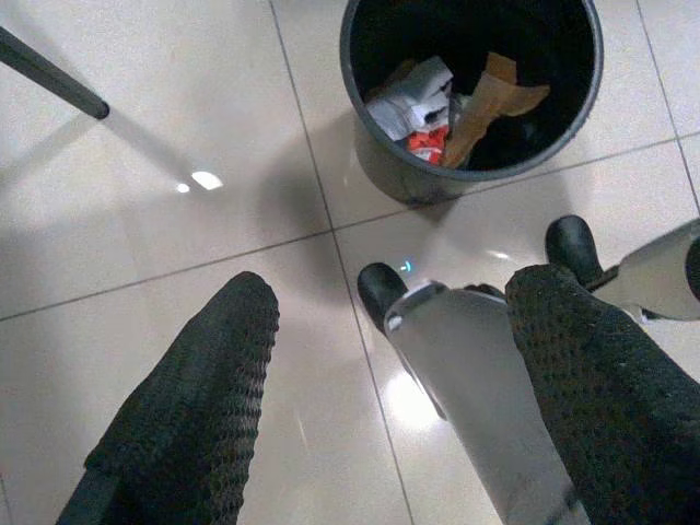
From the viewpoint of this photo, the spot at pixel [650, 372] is 0.062 metres away.
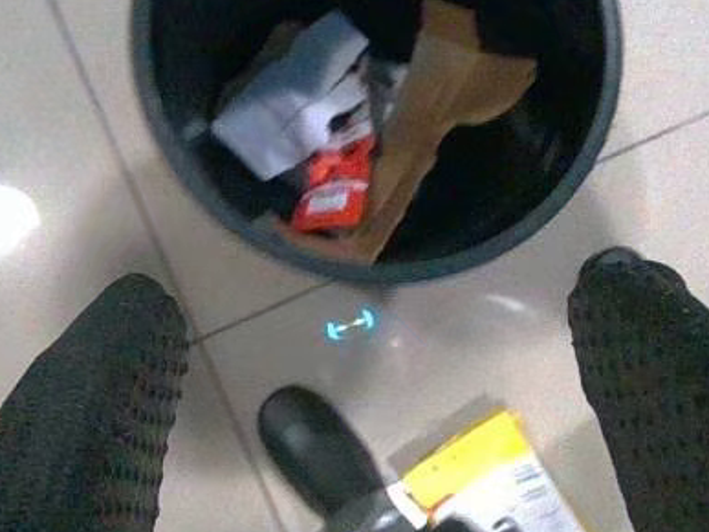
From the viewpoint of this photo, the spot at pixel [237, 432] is 0.599 metres away.
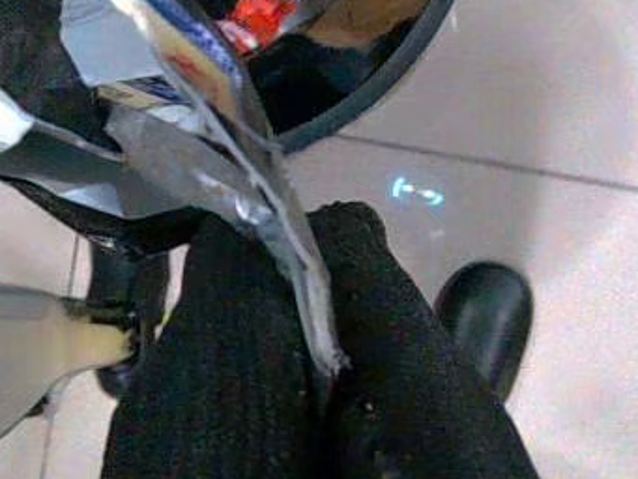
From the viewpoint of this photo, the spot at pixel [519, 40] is 0.570 metres away.
